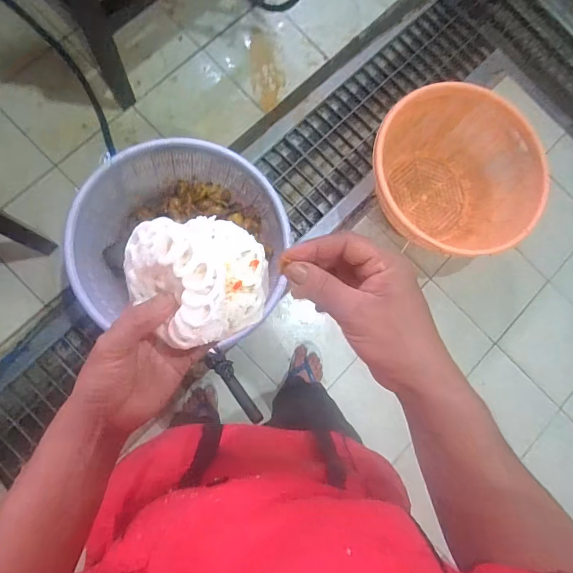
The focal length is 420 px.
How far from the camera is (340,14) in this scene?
4.855 feet

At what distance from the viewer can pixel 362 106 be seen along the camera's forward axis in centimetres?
152.9

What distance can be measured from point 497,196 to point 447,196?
0.499 feet

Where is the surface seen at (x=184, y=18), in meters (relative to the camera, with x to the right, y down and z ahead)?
(-0.335, -0.880, 1.375)

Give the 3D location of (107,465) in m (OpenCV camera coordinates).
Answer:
(-0.146, 0.145, 0.344)

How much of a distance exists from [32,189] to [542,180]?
1551mm

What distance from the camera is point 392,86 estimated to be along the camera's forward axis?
1554 millimetres

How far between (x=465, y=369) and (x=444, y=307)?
0.22 meters

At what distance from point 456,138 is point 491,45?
0.59 metres

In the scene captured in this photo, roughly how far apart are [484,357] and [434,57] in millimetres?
1122

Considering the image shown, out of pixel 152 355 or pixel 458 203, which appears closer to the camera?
pixel 152 355

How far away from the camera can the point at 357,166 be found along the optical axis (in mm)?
1481

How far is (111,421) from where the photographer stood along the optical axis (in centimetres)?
34.0

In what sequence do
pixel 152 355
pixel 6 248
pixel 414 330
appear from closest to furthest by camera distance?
pixel 414 330 < pixel 152 355 < pixel 6 248

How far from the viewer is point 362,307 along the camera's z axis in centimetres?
29.5

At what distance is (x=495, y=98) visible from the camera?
1314 millimetres

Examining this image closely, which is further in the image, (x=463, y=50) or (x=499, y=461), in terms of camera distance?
(x=463, y=50)

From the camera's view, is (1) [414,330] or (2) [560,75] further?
(2) [560,75]

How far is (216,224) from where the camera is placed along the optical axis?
1.161 feet

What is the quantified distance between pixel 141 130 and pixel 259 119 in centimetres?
37.6

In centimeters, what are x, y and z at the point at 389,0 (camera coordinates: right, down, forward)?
(36.6, -101.8, 150.2)

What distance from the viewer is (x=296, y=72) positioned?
4.742 feet

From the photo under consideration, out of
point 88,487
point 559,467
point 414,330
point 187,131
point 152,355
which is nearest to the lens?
point 414,330
